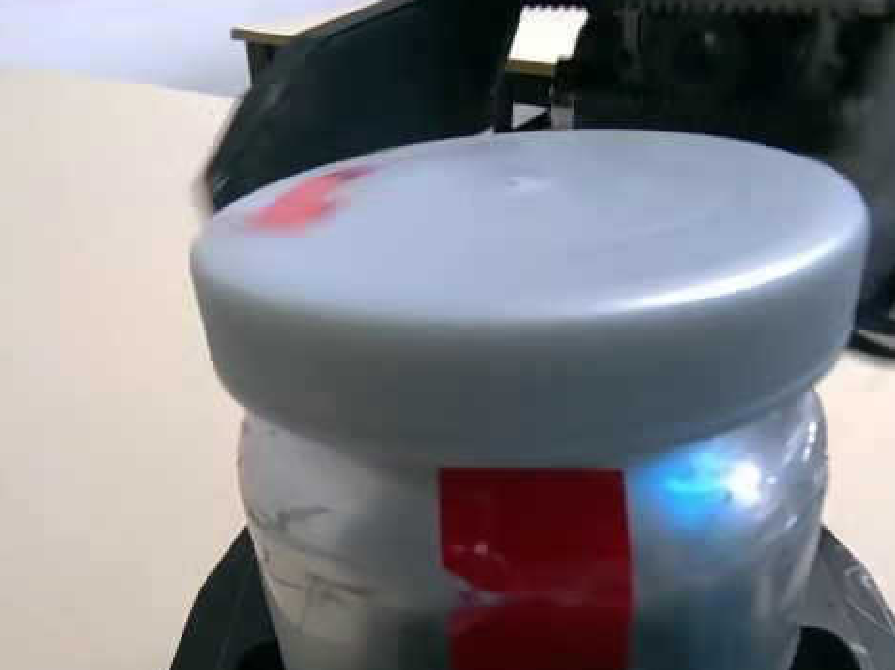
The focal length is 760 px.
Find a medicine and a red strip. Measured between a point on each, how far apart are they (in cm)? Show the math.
Medicine: at (521, 363), depth ≈ 5.4 cm
Red strip: at (538, 538), depth ≈ 6.1 cm
Gap across the image ≈ 1.4 cm
Depth gap = 6.1 - 5.4 = 0.7 cm
Straight-line distance = √(gap across the image² + depth gap²) = √(1.4² + 0.7²) = 1.6 cm
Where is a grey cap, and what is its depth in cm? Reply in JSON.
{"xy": [532, 298], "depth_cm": 5.5}
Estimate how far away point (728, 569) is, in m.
0.065
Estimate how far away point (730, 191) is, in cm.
7.2
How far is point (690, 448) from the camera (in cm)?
6.2
